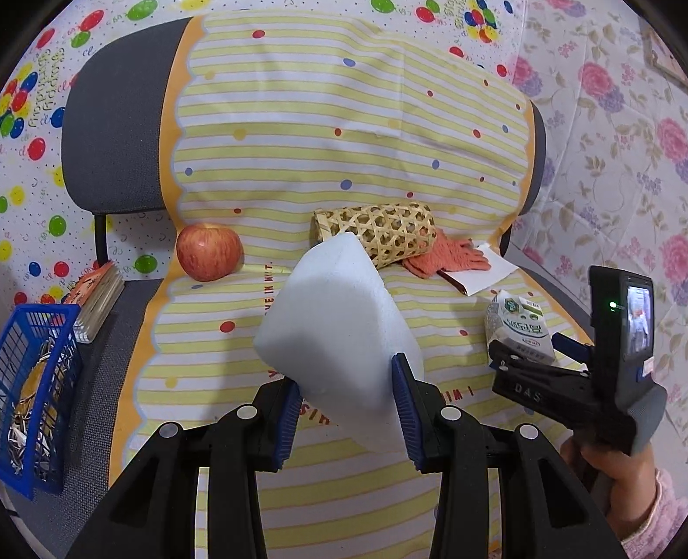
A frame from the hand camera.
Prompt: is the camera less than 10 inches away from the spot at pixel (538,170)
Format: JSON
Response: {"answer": false}

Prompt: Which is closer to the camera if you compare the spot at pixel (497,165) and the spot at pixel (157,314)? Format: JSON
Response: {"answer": "spot at pixel (157,314)"}

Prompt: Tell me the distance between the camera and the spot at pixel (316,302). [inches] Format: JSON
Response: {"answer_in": 3.7}

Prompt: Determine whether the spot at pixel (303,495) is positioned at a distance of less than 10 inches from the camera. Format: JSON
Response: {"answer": true}

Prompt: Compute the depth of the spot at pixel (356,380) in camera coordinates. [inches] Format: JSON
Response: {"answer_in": 3.8}

